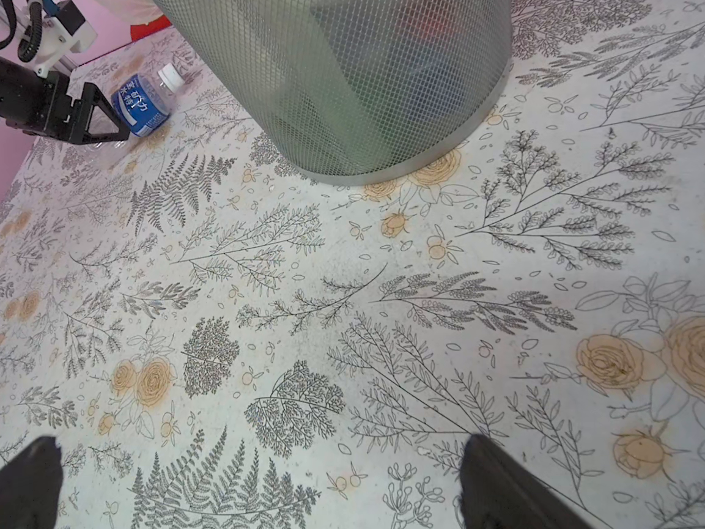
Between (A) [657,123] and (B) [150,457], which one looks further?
(B) [150,457]

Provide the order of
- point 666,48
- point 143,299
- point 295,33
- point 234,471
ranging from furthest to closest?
1. point 143,299
2. point 666,48
3. point 234,471
4. point 295,33

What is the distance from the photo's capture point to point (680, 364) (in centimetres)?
24.2

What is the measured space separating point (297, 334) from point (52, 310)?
0.334 m

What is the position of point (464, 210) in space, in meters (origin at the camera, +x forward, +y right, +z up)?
(0.310, 0.074, 0.037)

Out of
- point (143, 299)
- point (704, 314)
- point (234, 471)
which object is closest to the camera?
point (704, 314)

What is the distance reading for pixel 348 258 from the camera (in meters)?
0.325

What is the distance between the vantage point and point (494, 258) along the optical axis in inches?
11.42

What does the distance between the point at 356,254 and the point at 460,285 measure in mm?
76

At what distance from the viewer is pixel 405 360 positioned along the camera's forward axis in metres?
0.282

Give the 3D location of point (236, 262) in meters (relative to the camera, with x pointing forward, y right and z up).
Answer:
(0.361, -0.105, 0.002)

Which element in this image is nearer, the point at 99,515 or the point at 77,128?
the point at 99,515

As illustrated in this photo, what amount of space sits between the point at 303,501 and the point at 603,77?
0.330m

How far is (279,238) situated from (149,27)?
1.895ft

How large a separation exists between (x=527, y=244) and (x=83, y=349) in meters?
0.408

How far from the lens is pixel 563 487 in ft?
0.771

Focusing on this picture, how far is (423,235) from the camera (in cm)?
31.2

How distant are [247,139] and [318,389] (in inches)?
10.38

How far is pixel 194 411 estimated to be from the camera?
317mm

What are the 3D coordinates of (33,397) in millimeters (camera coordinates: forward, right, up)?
(385, -336, -134)

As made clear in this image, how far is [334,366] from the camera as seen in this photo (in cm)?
29.5

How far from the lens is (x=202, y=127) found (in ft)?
1.534

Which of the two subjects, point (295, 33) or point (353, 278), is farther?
point (353, 278)
